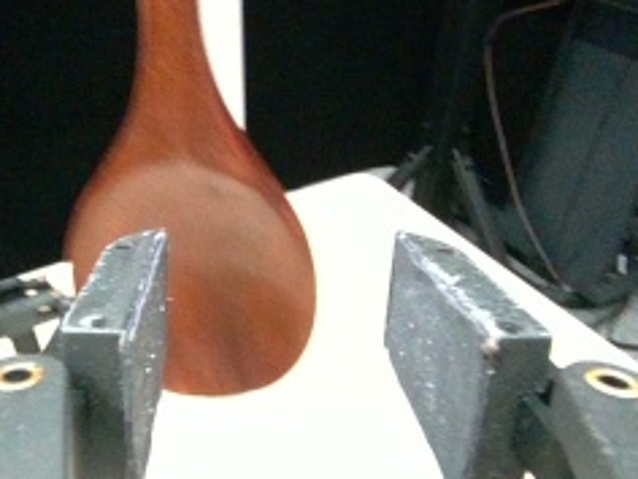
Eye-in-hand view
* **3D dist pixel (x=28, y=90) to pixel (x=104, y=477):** 101.9 cm
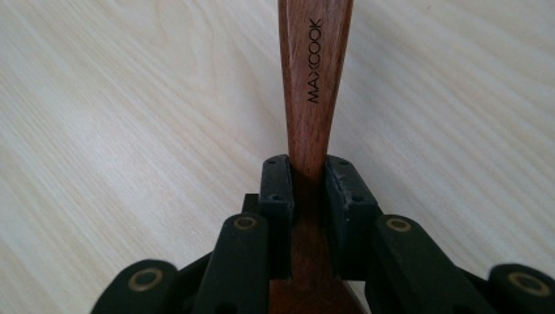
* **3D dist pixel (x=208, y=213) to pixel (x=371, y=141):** 8.6 cm
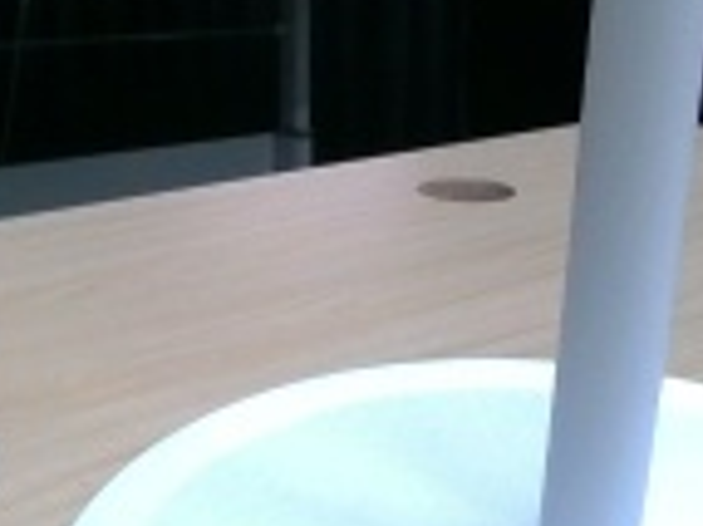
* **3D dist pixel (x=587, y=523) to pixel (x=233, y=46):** 144.7 cm
